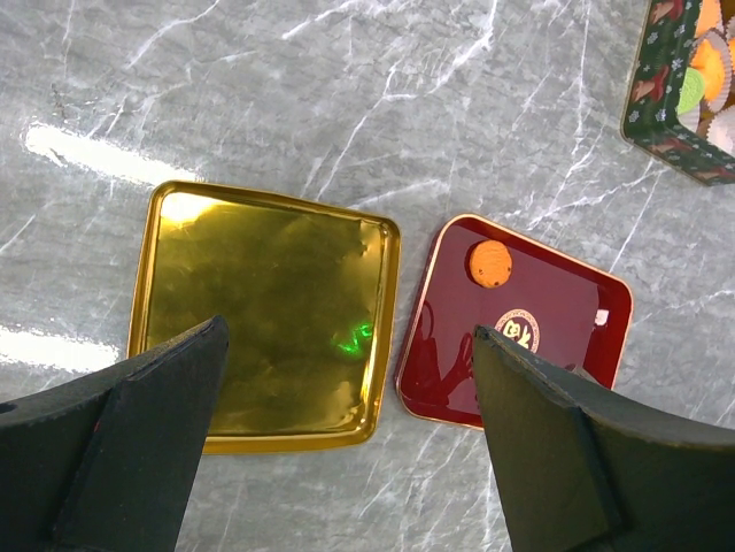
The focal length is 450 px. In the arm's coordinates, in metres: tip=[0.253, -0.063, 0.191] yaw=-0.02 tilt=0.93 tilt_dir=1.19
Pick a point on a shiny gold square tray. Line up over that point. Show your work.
Shiny gold square tray: pixel (263, 311)
Where the gripper would land: (249, 296)
Error right in the picture ≈ 0.010 m
Error up in the picture ≈ -0.011 m
Picture right, in the arm's axes = (cos(yaw), sin(yaw)) = (cos(-0.02), sin(-0.02)) = (1.000, -0.020)
Picture up, in the arm's axes = (-sin(yaw), cos(yaw)) = (0.020, 1.000)
Move = error right · picture right + error up · picture up = 0.010 · (1.000, -0.020) + (-0.011) · (0.020, 1.000) = (0.010, -0.011) m
Target = tip + move = (0.253, -0.063) + (0.010, -0.011) = (0.263, -0.074) m
Distance to move = √(0.010² + (-0.011)²) = 0.015 m
Lined up before the move (within 0.02 m)? 0.015 < 0.02, so yes
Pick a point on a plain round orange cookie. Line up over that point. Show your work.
Plain round orange cookie: pixel (490, 262)
Where the gripper would land: (249, 296)
Error right in the picture ≈ 0.201 m
Error up in the picture ≈ 0.025 m
Picture right, in the arm's axes = (cos(yaw), sin(yaw)) = (cos(-0.02), sin(-0.02)) = (1.000, -0.020)
Picture up, in the arm's axes = (-sin(yaw), cos(yaw)) = (0.020, 1.000)
Move = error right · picture right + error up · picture up = 0.201 · (1.000, -0.020) + 0.025 · (0.020, 1.000) = (0.202, 0.021) m
Target = tip + move = (0.253, -0.063) + (0.202, 0.021) = (0.455, -0.042) m
Distance to move = √(0.202² + 0.021²) = 0.203 m
Lined up before the move (within 0.02 m)? 0.203 ≥ 0.02, so no
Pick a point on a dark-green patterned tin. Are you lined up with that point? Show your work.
Dark-green patterned tin: pixel (645, 98)
Where the gripper would land: (249, 296)
Error right in the picture ≈ 0.370 m
Error up in the picture ≈ 0.185 m
Picture right, in the arm's axes = (cos(yaw), sin(yaw)) = (cos(-0.02), sin(-0.02)) = (1.000, -0.020)
Picture up, in the arm's axes = (-sin(yaw), cos(yaw)) = (0.020, 1.000)
Move = error right · picture right + error up · picture up = 0.370 · (1.000, -0.020) + 0.185 · (0.020, 1.000) = (0.374, 0.178) m
Target = tip + move = (0.253, -0.063) + (0.374, 0.178) = (0.627, 0.115) m
Distance to move = √(0.374² + 0.178²) = 0.414 m
Lined up (within 0.02 m)? 0.414 ≥ 0.02, so no
